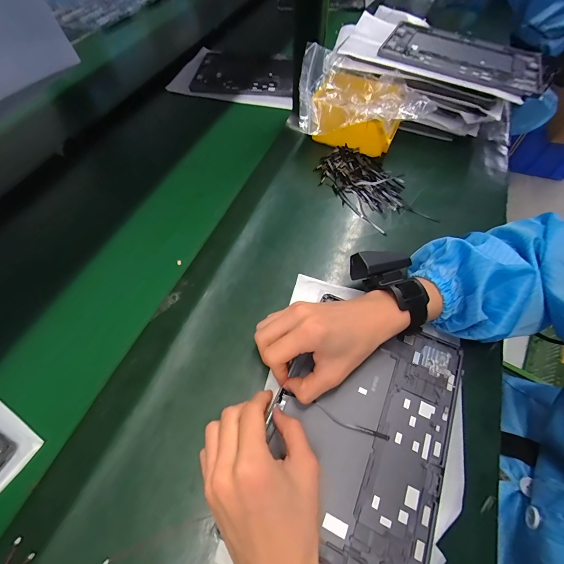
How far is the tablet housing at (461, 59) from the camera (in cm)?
50.9
